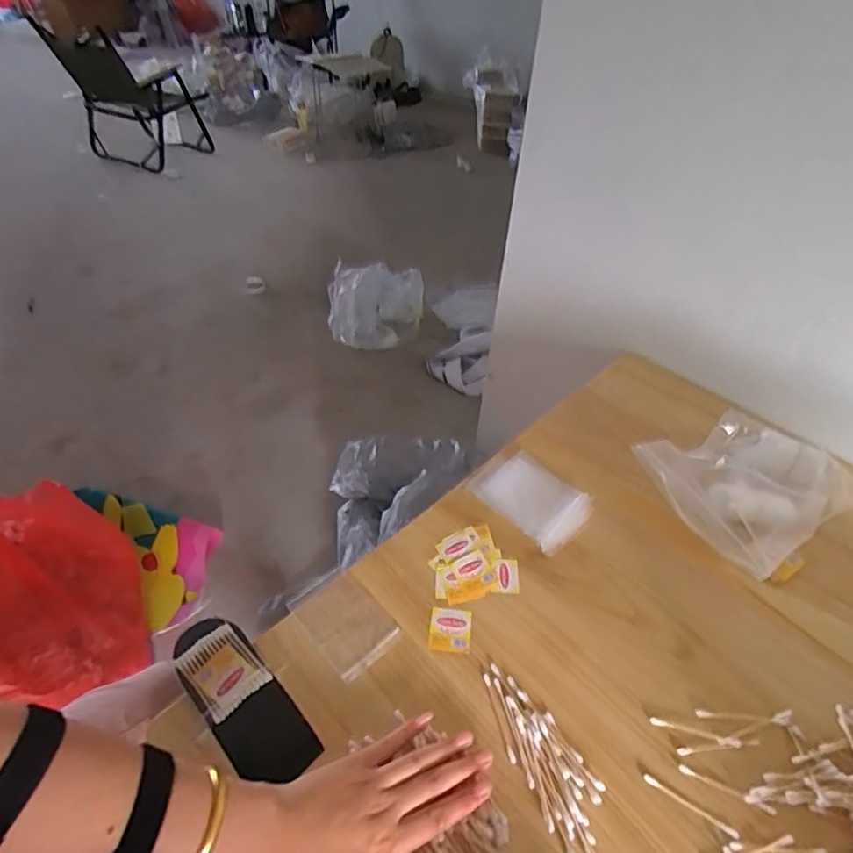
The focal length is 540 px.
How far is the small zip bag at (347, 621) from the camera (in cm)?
52.9
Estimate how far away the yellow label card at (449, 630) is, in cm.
52.4
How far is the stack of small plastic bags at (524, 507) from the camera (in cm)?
62.7
